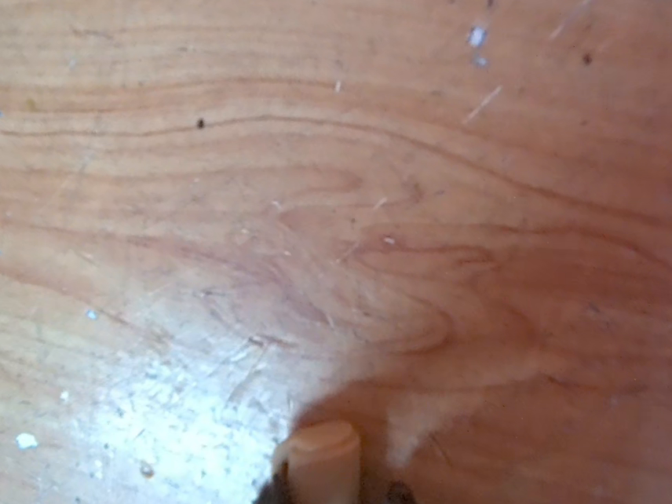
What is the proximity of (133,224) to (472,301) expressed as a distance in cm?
6.5

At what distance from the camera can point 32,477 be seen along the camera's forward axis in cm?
12.1

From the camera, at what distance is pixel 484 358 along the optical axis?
0.302 ft

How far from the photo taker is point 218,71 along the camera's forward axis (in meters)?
0.093

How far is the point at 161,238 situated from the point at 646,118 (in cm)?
8.6

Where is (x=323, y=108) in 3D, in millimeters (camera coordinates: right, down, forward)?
(-2, -23, 90)

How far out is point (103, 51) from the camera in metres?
0.097

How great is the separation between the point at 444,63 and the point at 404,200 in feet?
0.072

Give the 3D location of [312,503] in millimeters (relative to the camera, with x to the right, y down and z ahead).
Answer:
(-4, 40, 94)

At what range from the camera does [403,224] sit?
3.57 inches

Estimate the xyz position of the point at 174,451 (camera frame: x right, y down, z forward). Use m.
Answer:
(-0.033, 0.038, 0.111)

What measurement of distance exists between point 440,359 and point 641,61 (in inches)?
2.15

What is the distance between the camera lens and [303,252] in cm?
9.6

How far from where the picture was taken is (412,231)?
0.090 metres

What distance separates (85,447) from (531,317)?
0.095 meters

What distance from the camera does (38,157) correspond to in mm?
105

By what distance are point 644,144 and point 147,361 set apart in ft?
0.318

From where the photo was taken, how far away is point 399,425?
9.8 cm

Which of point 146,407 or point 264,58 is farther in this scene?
point 146,407

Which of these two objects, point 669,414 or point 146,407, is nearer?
point 669,414

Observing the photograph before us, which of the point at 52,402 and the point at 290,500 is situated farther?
the point at 52,402
